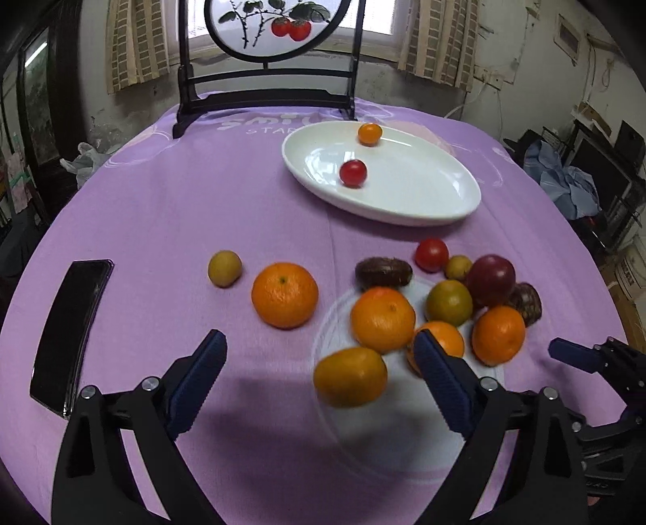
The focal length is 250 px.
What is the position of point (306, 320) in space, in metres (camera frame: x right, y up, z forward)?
(-0.009, -0.039, 0.172)

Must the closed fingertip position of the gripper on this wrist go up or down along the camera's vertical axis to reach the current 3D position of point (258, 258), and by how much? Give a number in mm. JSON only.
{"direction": "up", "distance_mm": 41}

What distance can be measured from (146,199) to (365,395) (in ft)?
1.006

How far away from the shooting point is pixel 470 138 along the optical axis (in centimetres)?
45.7

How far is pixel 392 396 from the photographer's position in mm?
140

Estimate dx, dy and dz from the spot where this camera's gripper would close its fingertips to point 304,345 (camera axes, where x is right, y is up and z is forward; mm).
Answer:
(-9, -18, 30)

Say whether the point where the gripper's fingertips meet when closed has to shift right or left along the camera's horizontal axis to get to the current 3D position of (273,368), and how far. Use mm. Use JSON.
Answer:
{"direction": "left", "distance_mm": 29}

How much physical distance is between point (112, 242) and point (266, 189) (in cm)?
18.8

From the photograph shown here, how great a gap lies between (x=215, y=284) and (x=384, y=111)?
0.539m

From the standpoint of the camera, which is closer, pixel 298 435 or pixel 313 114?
pixel 298 435

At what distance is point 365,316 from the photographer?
0.483 feet

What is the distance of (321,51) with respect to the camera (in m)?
0.752

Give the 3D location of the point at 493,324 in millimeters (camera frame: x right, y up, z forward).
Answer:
(121, -40, 138)

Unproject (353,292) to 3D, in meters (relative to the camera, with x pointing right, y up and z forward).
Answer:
(0.027, -0.021, 0.190)

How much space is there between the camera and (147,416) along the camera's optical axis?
0.163 feet

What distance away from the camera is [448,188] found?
0.295m

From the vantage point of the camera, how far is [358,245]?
0.724 ft

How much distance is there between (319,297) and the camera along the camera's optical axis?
0.184m

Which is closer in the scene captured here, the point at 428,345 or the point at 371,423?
the point at 428,345

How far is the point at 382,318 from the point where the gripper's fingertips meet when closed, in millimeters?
41

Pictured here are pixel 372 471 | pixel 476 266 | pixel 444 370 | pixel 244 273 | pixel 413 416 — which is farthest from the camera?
pixel 244 273

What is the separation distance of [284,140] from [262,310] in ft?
0.729

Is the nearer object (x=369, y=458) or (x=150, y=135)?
(x=369, y=458)

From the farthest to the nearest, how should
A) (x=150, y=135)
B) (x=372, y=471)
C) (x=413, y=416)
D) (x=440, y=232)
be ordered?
1. (x=150, y=135)
2. (x=440, y=232)
3. (x=413, y=416)
4. (x=372, y=471)

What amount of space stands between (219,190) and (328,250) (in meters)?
0.149

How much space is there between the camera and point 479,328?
0.488 ft

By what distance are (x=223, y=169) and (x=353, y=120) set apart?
264 mm
